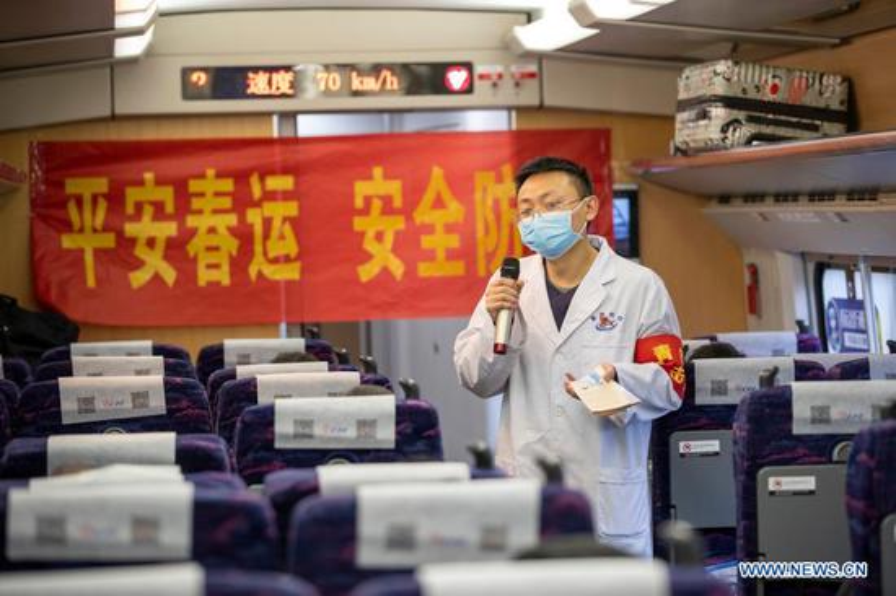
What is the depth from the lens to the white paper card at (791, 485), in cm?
553.5
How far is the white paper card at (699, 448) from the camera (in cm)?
690.2
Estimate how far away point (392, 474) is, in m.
4.07
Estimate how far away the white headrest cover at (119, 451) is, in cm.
462.5
